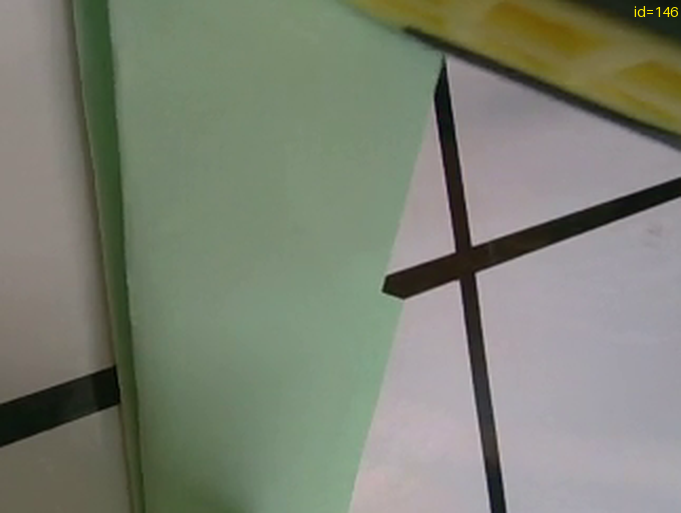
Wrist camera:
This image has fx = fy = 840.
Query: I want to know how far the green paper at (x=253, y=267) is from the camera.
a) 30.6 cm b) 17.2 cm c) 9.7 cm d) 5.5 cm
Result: c)
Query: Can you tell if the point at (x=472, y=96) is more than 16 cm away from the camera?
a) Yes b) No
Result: b)
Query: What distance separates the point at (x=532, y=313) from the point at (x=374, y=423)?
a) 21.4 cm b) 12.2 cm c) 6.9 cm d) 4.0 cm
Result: d)
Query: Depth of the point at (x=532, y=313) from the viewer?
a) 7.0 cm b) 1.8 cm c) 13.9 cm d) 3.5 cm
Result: c)
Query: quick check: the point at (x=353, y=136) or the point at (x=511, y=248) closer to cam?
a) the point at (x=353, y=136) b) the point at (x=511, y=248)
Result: a)
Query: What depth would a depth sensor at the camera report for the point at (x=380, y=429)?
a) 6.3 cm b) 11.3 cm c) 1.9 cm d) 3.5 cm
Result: b)
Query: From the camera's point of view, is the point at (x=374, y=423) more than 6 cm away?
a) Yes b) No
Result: a)
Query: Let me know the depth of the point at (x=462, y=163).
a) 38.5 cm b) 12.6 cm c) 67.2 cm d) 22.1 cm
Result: b)
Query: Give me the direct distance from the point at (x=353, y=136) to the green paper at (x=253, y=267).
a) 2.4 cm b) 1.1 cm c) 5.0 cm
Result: a)
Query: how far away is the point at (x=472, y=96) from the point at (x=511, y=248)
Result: 2.5 cm
